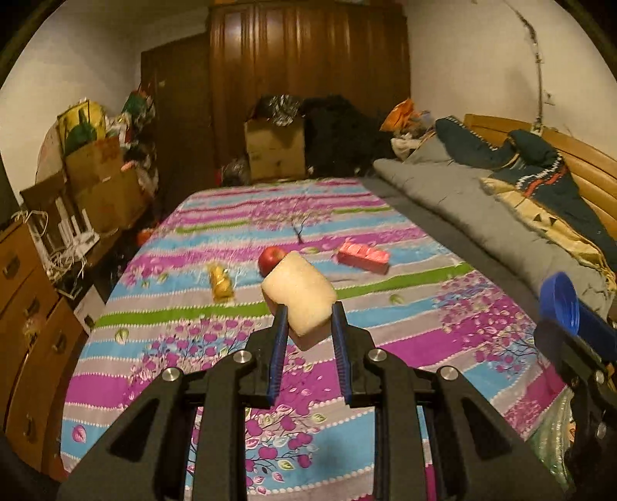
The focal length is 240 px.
(1) Can you tell how far the surface at (277, 190) is from the camera in m?
Solution: ~1.168 meters
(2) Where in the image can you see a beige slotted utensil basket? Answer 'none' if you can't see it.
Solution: none
(3) Looking at this photo, what's the depth of the surface at (273, 194) in m?
Solution: ~1.104 meters
(4) Tell me how far into the scene the brown wardrobe at pixel (308, 69) sits, measured from the camera. Report lengths in m. Answer 'none' if you can't see it.
Solution: ~1.619 meters
